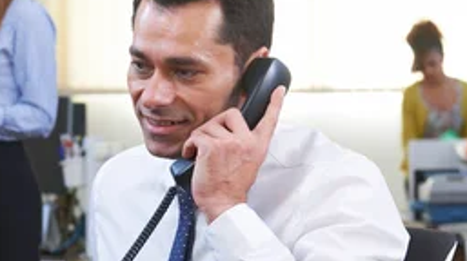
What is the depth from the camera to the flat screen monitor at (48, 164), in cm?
544.5
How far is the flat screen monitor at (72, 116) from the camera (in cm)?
610.4
